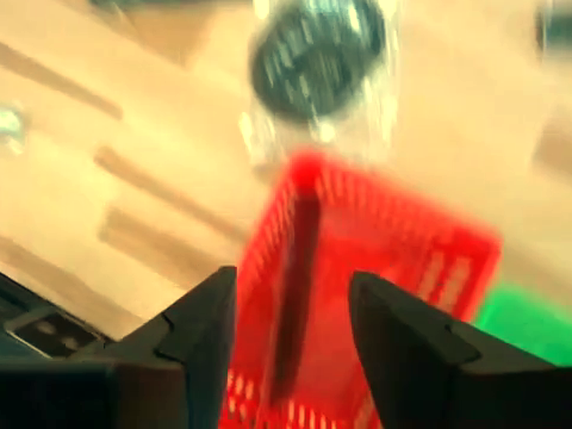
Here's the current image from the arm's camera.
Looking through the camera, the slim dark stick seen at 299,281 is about 25.2 cm away.
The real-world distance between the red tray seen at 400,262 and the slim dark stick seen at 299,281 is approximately 6.5 cm.
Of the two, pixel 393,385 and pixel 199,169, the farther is pixel 199,169.
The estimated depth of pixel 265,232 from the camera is 20.3 cm.
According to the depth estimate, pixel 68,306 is 25.4 cm from the camera.
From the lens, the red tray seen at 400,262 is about 25.2 cm away.
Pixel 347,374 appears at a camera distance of 24.8 cm.
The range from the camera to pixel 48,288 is 25.4 cm.
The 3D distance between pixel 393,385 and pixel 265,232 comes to 13.1 cm.
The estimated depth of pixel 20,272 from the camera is 25.5 cm.
